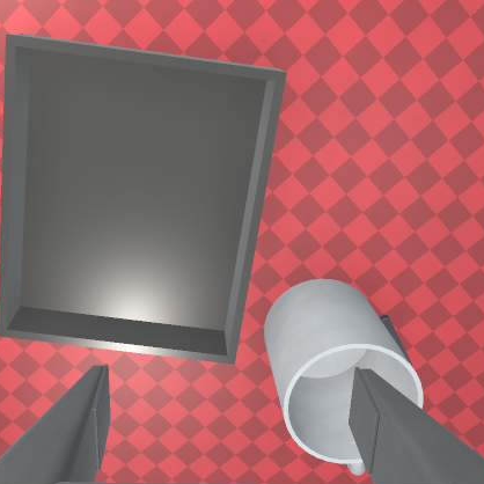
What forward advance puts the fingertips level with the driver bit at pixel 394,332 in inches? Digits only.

11.9

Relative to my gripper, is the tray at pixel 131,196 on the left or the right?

left

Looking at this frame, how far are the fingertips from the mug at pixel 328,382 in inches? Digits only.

14.1

